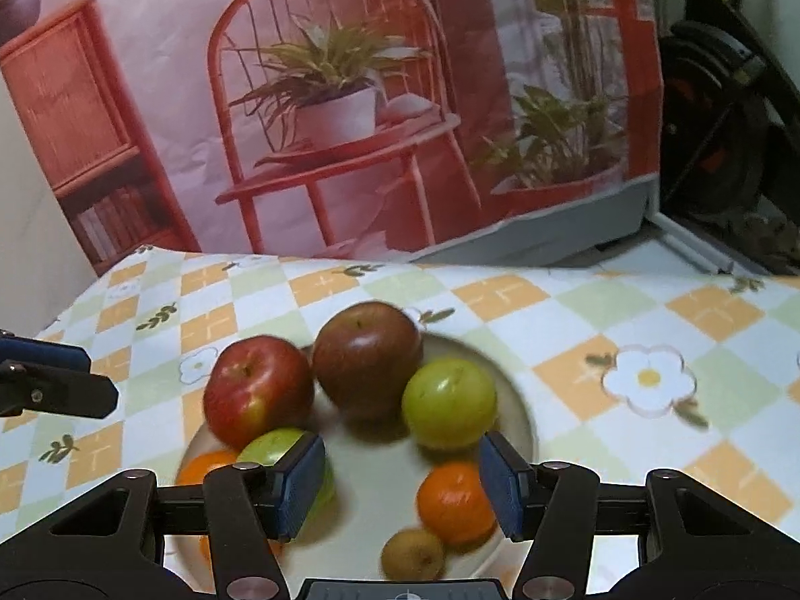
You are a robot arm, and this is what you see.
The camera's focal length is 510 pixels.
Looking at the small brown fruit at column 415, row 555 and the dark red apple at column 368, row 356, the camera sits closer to the small brown fruit.
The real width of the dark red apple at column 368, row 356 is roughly 2.2 inches.
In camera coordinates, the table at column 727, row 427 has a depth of 8.8 inches.
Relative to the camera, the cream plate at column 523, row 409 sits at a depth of 9.4 inches.
